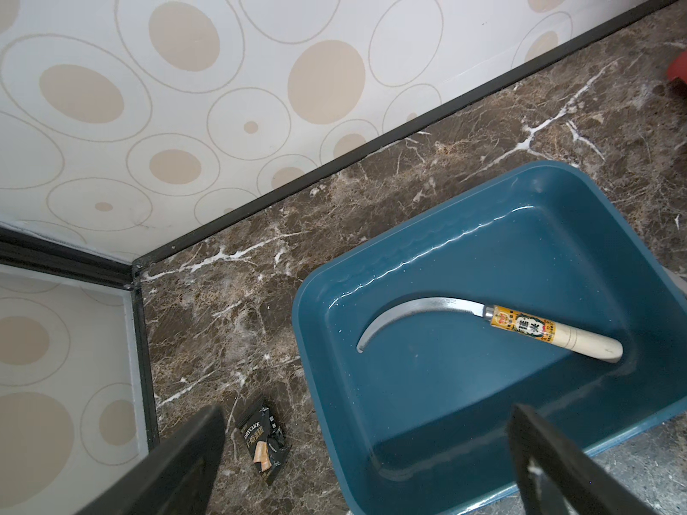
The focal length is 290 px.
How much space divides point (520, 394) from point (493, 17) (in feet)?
1.467

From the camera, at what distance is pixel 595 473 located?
0.204 feet

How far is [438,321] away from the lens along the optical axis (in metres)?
0.343

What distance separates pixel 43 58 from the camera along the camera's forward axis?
0.268 metres

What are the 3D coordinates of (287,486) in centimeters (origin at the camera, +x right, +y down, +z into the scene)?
(-6.4, 25.0, 34.5)

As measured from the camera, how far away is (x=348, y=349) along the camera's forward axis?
0.364 m

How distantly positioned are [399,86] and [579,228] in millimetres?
293

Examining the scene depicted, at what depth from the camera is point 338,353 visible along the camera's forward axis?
0.363m

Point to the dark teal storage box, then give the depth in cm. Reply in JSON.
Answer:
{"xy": [515, 249], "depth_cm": 34.0}

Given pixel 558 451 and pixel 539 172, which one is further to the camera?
pixel 539 172

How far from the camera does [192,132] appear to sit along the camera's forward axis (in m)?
0.369

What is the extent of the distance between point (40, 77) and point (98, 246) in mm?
259

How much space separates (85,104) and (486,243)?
0.455 metres

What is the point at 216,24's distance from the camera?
286mm

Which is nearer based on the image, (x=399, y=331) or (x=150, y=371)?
(x=399, y=331)

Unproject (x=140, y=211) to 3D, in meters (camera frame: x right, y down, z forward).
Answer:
(-0.291, -0.062, 0.443)

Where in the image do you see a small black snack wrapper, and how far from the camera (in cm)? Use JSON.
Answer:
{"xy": [263, 441], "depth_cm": 34.6}

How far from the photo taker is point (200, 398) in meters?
0.403

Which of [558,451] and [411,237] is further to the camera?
[411,237]
